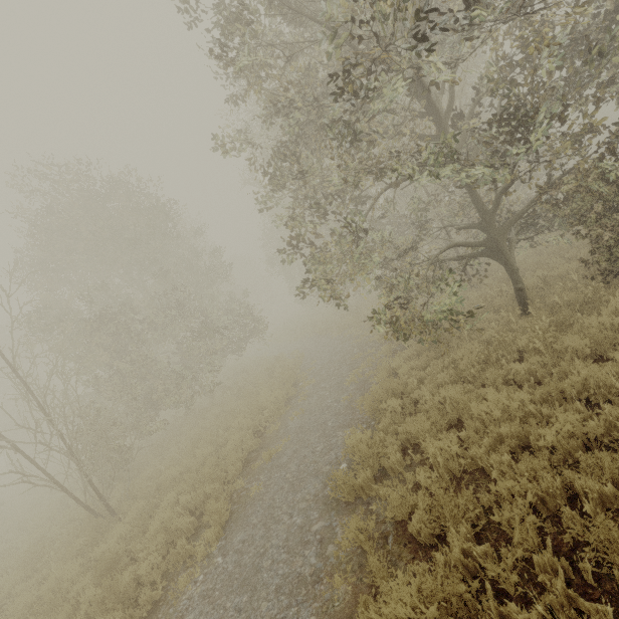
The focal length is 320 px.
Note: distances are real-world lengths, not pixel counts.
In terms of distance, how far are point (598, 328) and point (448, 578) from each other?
545 cm

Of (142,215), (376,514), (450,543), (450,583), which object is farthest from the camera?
(142,215)

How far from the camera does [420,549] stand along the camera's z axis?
4321 millimetres

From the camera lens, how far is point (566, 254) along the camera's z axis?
10.7 m

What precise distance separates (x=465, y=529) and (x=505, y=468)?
3.20 feet

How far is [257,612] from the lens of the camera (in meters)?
4.67

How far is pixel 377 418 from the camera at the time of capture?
25.6 ft

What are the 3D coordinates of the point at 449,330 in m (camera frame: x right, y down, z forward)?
(3.19, 0.47, 7.30)

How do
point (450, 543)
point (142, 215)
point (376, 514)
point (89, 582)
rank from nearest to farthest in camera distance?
point (450, 543) < point (376, 514) < point (89, 582) < point (142, 215)

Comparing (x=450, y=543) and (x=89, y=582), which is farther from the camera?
(x=89, y=582)

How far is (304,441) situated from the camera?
8791 mm

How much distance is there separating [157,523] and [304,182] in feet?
27.9

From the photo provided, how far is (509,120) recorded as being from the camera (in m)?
5.60

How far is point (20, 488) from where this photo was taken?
73.3 feet

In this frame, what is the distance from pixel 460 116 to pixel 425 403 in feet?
23.4

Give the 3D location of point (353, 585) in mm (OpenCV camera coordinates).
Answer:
(586, 3705, 4324)

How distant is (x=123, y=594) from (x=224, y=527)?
2.01 meters

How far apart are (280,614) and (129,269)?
61.2 feet

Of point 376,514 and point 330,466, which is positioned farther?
point 330,466

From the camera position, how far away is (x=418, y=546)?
4371 millimetres

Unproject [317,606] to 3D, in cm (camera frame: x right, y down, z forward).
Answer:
(10, 397, 430)

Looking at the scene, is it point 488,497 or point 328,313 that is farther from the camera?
point 328,313

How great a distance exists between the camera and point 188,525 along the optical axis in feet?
24.5
